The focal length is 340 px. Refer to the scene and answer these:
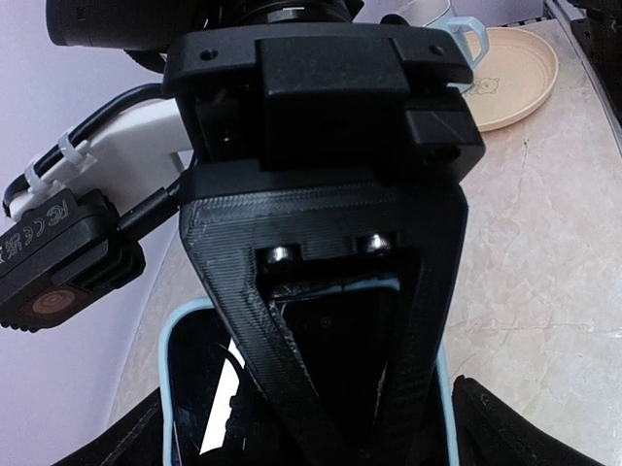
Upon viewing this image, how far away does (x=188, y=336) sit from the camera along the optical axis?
86 mm

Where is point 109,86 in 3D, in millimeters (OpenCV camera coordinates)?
(-417, -302, 577)

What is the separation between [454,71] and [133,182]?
92 mm

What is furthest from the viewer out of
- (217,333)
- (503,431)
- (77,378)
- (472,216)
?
(77,378)

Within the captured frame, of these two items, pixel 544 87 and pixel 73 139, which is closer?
pixel 73 139

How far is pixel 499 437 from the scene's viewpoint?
64mm

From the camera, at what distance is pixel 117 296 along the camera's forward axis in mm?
572

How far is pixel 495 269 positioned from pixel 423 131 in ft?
0.79

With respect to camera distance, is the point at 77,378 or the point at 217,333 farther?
the point at 77,378

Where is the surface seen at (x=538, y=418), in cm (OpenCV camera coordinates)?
(15.7, 12.8, 17.7)

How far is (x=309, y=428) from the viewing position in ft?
0.22

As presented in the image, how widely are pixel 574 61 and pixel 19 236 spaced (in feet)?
1.64

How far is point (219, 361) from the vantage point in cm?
8.3

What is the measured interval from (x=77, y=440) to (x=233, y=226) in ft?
2.24

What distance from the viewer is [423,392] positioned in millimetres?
70

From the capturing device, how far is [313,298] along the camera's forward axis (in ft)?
0.26

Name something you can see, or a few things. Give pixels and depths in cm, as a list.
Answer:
- pale-blue phone case [186,383]: 8.0 cm

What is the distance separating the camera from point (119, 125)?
8.0 cm
